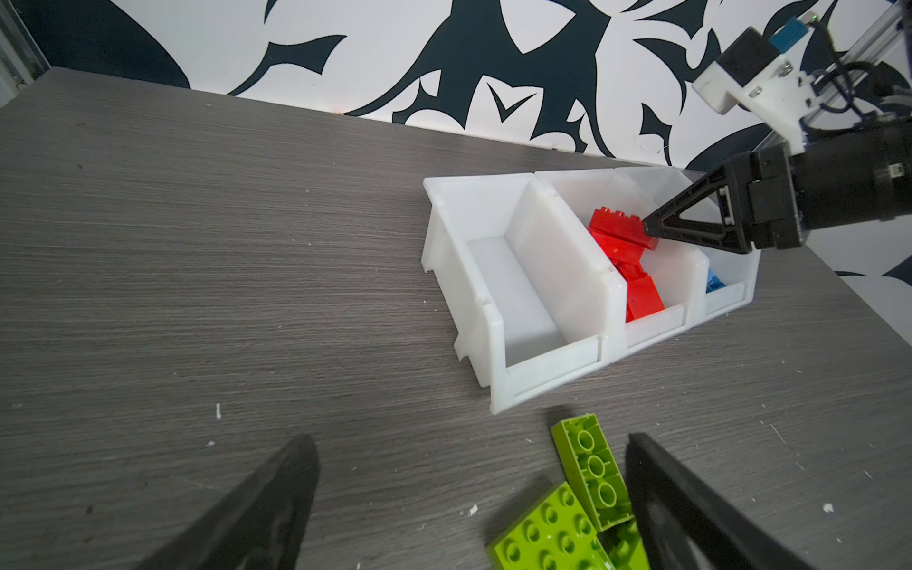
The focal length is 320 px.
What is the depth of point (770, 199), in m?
0.216
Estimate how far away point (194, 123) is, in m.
0.361
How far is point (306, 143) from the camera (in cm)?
39.2
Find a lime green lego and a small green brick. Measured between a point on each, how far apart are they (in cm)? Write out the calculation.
Lime green lego: at (587, 460), depth ~ 22.8 cm
Small green brick: at (628, 549), depth ~ 19.7 cm
Offset across the image ~ 3.7 cm
Depth offset = 22.8 - 19.7 = 3.1 cm
Straight-line distance = sqrt(offset across the image**2 + depth offset**2) = sqrt(3.7**2 + 3.1**2) = 4.8 cm
